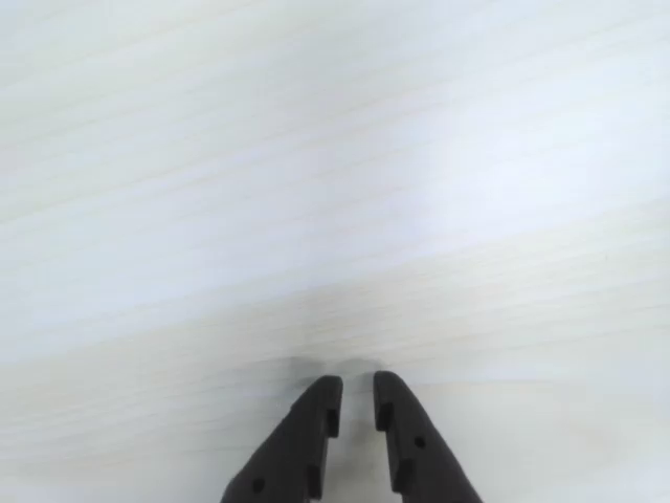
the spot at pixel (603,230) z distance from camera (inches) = 5
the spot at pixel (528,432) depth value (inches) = 5
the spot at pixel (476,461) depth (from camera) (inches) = 5
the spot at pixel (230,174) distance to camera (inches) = 5
